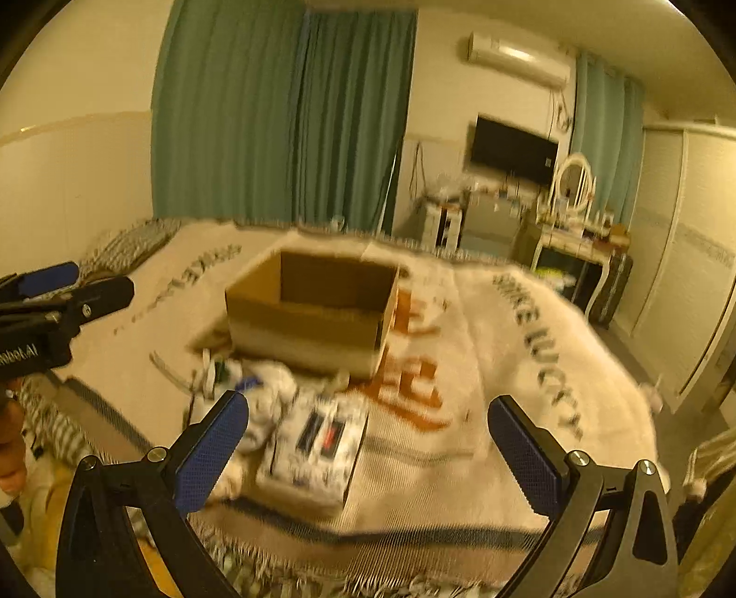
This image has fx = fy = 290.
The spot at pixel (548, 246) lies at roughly 1810 millimeters from the camera.
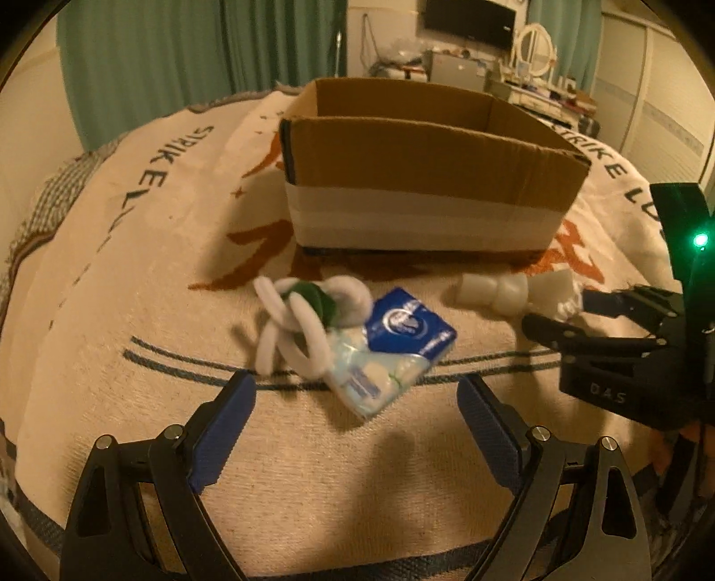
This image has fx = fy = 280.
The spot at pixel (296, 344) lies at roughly 142 millimeters from the camera.
